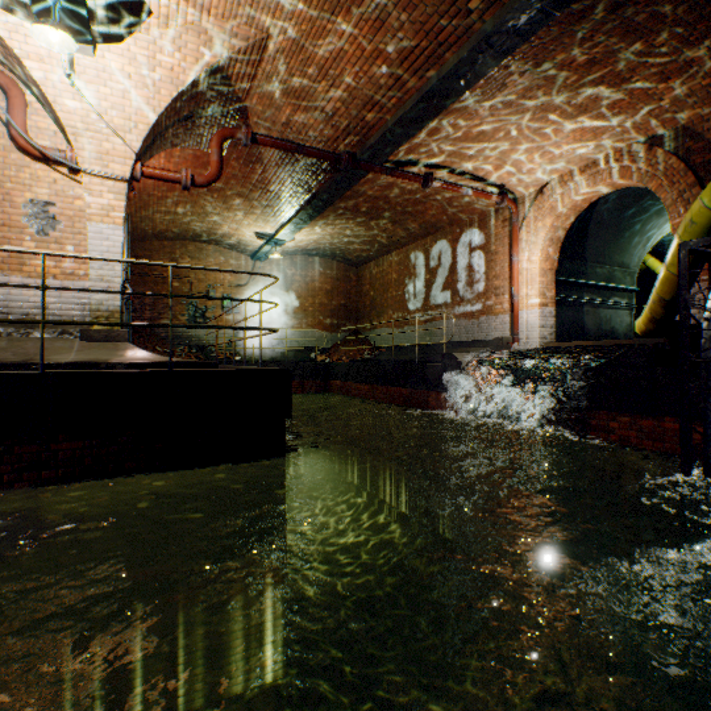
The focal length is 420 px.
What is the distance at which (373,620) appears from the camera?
8385mm

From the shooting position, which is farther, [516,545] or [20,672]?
[516,545]

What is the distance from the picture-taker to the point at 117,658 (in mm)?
5071

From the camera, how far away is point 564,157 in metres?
9.09

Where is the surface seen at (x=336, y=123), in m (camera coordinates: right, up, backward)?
(-0.34, 4.39, -7.99)

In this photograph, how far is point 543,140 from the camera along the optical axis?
8669 millimetres

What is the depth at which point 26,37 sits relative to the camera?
5.71 m

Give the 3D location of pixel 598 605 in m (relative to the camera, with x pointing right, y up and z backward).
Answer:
(3.98, -4.08, -6.67)

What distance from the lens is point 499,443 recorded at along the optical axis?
8.92 m

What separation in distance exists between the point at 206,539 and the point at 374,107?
23.8 feet

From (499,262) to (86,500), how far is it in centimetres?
1069

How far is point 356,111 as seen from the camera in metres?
7.54

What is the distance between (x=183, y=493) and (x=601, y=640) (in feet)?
22.0

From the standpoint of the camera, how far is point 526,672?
654 centimetres

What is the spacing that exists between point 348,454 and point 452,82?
12.2m

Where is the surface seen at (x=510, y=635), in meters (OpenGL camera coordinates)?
(2.75, -4.94, -7.30)

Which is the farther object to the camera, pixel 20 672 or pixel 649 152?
pixel 649 152

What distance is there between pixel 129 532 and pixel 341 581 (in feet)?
20.5

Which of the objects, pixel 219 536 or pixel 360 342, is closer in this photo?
pixel 219 536

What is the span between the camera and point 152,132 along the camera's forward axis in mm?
6951

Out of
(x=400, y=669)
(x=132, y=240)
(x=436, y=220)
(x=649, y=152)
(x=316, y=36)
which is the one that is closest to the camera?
(x=316, y=36)

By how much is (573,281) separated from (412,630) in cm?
990

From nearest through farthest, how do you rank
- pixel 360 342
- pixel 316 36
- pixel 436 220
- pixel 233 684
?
pixel 233 684, pixel 316 36, pixel 436 220, pixel 360 342
